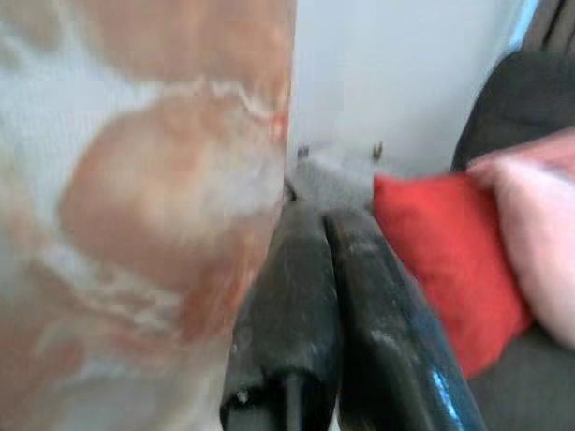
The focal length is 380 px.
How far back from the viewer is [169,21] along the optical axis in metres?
0.105

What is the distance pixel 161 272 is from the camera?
132 millimetres

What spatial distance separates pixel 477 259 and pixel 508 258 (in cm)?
7.5

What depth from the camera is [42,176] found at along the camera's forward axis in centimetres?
9.0

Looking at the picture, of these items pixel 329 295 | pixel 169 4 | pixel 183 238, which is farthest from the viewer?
pixel 183 238

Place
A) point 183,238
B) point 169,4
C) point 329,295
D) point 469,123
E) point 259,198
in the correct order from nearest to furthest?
point 329,295
point 169,4
point 183,238
point 259,198
point 469,123

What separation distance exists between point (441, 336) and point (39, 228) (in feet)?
0.310

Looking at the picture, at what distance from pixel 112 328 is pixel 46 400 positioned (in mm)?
26

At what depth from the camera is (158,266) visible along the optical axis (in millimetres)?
130

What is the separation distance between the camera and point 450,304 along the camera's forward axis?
0.565 meters

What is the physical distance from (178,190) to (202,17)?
2.18 inches

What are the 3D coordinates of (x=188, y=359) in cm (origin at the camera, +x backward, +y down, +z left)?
(-16.0, 6.2, 4.3)

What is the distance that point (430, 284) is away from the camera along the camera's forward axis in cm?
58.1

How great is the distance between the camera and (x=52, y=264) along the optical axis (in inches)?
3.89

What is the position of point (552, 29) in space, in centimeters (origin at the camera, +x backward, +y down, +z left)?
(-102.5, -51.1, -73.0)

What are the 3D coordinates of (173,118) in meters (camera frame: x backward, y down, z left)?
(-0.116, -0.030, 0.036)

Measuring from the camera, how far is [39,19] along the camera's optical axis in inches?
3.13

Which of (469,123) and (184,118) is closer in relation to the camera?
(184,118)

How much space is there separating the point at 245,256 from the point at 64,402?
86 millimetres

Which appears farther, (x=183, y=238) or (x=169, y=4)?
(x=183, y=238)

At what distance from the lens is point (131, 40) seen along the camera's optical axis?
0.097 metres

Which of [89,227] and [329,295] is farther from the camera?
[89,227]
